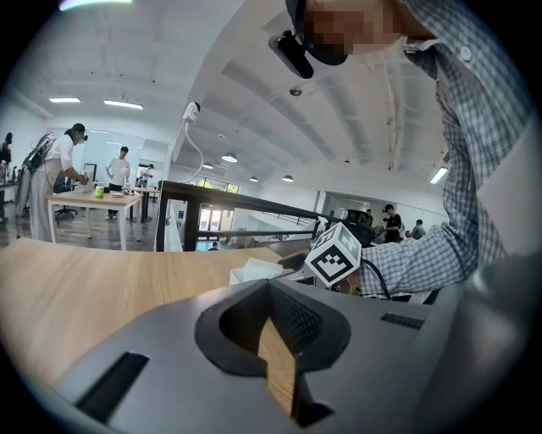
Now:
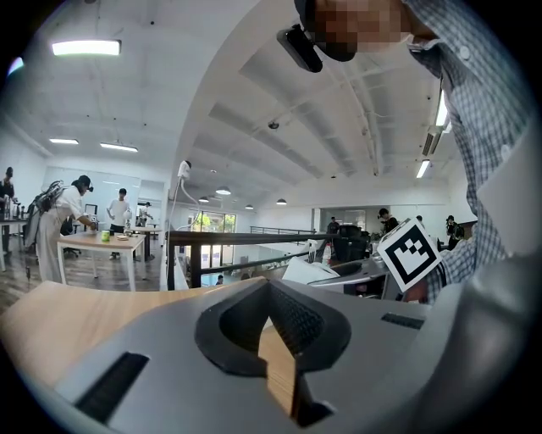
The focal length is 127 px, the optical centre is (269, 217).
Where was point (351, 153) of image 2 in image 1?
[369, 141]
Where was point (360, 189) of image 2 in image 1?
[371, 180]
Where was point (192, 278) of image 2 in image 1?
[185, 240]
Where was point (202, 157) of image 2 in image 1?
[211, 118]
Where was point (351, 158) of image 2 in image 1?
[368, 146]
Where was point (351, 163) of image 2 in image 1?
[367, 150]
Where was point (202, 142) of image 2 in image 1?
[213, 104]
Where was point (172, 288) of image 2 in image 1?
[160, 250]
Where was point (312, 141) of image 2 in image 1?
[332, 120]
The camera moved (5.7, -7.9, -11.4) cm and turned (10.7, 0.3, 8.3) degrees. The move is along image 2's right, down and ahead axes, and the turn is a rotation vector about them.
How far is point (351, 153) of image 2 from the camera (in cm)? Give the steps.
In image 1: (369, 141)
Lens distortion: too large to triangulate
Estimated depth: about 361.0 cm
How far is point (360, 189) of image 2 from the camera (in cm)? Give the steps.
In image 1: (371, 180)
Lens distortion: too large to triangulate
Estimated depth: about 463.1 cm
